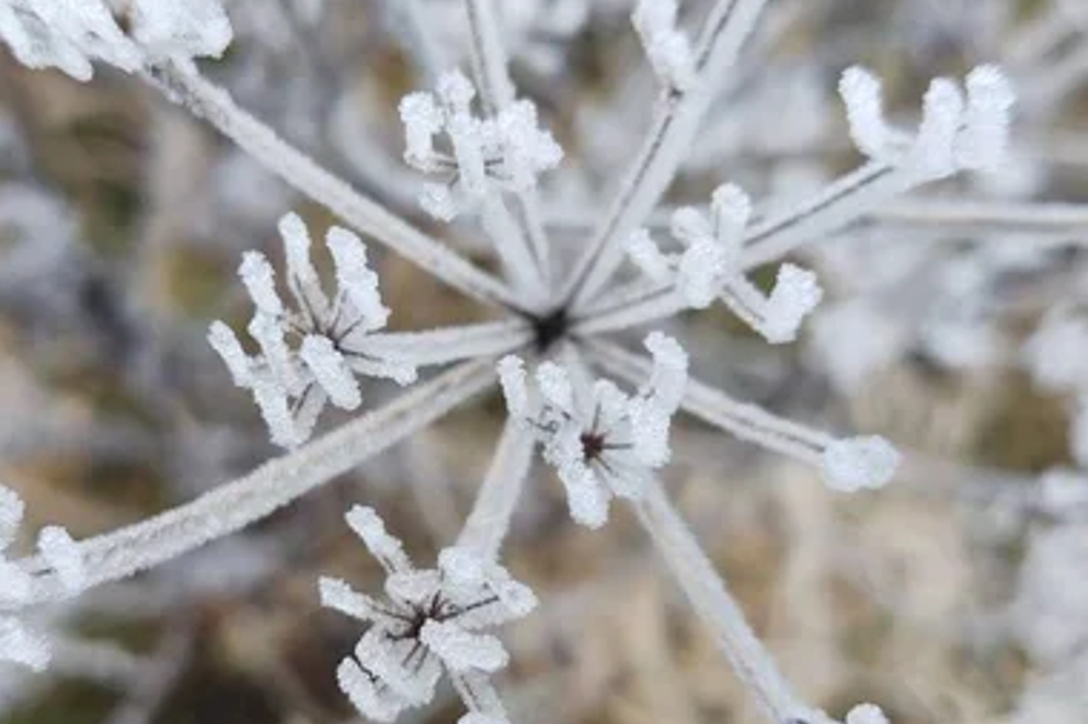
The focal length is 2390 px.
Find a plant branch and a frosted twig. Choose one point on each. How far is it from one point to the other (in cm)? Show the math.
Plant branch: pixel (279, 479), depth ≈ 13.4 cm
Frosted twig: pixel (714, 47), depth ≈ 14.2 cm
Gap across the image ≈ 3.6 cm
Depth gap = 14.2 − 13.4 = 0.8 cm
Total distance = √(gap across the image² + depth gap²) = √(3.6² + 0.8²) = 3.7 cm
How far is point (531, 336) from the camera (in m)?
0.149
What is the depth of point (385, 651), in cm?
13.4
